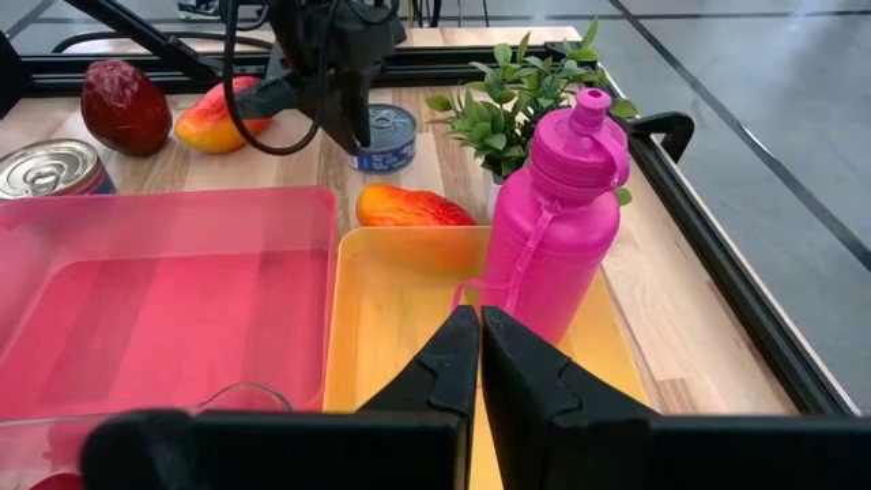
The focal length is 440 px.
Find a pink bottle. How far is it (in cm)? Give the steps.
Position in the image: (551, 232)
Edge pixels: (505, 180), (614, 236)
Size in pixels = √((614 - 505)² + (236 - 180)²) = 123 px
Actual size ≈ 7.0 cm
Distance = focal length · actual size / size in pixels = 440 · 7.0 / 123 = 25.0 cm
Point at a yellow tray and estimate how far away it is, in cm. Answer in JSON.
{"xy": [396, 313], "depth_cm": 36.2}
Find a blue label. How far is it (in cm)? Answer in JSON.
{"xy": [391, 136], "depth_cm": 47.0}
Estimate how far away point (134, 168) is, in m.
0.465
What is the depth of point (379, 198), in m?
0.382
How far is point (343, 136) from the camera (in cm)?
42.3
